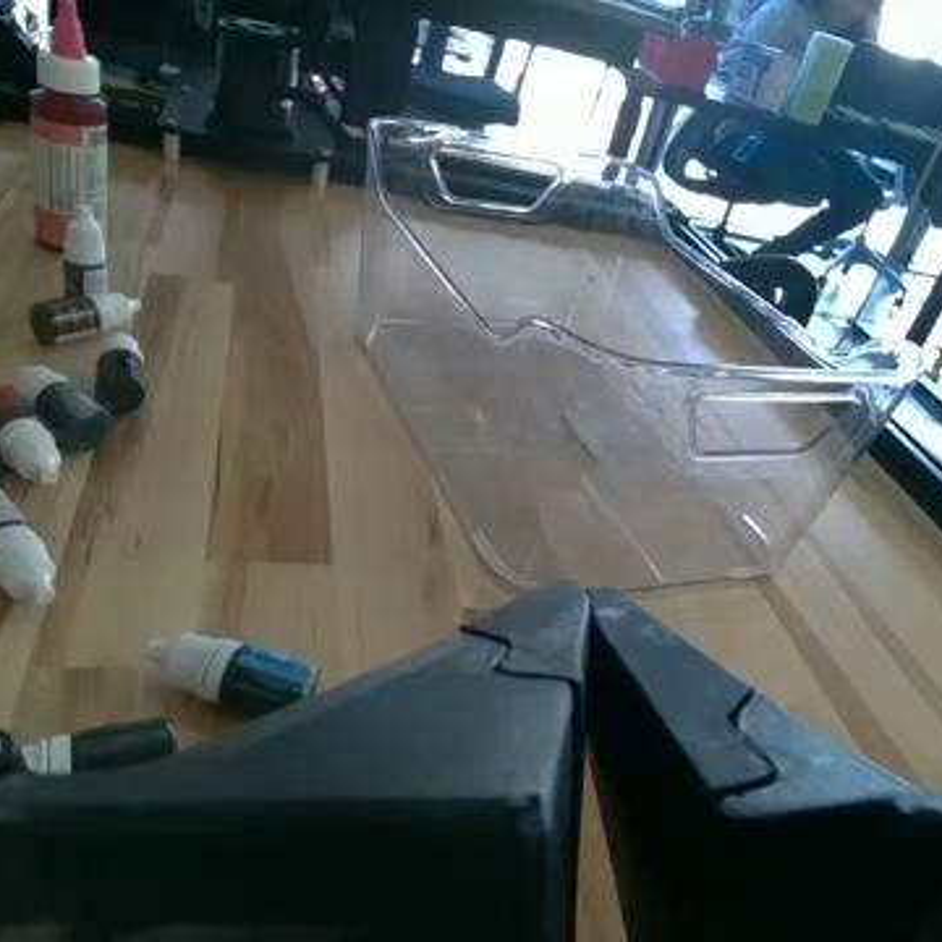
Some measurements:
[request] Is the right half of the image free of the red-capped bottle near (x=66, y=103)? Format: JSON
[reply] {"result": "yes"}
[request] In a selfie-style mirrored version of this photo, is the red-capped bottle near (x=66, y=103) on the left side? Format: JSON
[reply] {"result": "no"}
